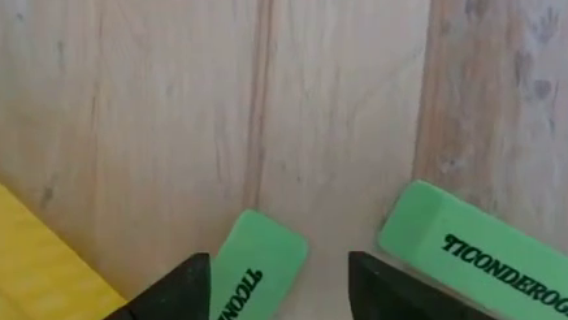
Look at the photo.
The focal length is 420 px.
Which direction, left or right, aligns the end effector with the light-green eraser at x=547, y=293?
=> right
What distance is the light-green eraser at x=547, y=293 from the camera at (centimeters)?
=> 11.3
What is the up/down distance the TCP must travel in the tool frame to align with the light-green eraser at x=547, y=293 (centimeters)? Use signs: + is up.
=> -0.9
